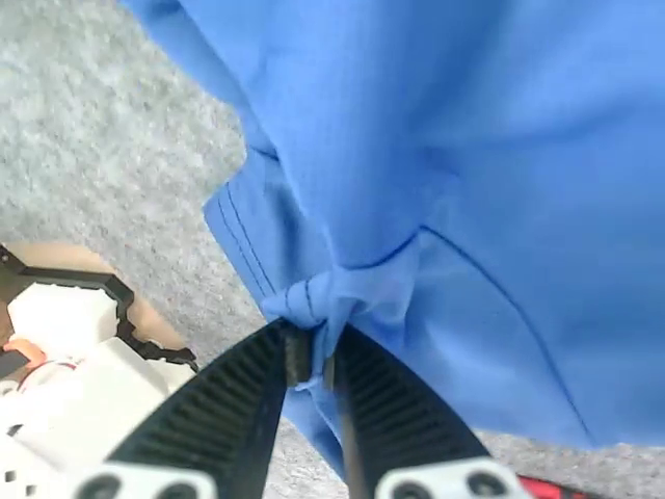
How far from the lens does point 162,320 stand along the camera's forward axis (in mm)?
228

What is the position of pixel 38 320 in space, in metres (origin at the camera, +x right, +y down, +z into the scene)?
(-0.145, 0.034, 0.224)

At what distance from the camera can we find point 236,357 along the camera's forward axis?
4.28 inches

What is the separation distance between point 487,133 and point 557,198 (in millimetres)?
24

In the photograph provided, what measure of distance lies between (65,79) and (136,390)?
126 millimetres

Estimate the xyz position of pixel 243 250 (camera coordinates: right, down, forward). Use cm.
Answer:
(-3.5, 0.0, 16.6)

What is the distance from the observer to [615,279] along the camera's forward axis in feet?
0.394

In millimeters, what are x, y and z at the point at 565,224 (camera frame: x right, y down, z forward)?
(55, -7, 116)

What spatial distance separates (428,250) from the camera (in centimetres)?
13.0

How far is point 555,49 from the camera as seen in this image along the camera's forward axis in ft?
0.308

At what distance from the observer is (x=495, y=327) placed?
0.445 ft

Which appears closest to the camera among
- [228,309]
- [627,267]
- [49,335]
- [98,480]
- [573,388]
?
[98,480]

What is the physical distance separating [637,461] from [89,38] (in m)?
0.236

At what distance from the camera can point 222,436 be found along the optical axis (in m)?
0.086

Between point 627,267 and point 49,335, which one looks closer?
point 627,267

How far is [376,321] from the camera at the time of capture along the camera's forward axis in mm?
137

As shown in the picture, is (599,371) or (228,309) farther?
(228,309)

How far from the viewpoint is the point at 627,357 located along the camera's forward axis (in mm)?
129

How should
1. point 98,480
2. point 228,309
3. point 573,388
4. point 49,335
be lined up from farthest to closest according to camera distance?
1. point 49,335
2. point 228,309
3. point 573,388
4. point 98,480

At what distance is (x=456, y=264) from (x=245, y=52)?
0.077 metres

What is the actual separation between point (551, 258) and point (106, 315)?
0.192 meters

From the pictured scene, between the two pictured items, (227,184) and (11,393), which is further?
(11,393)
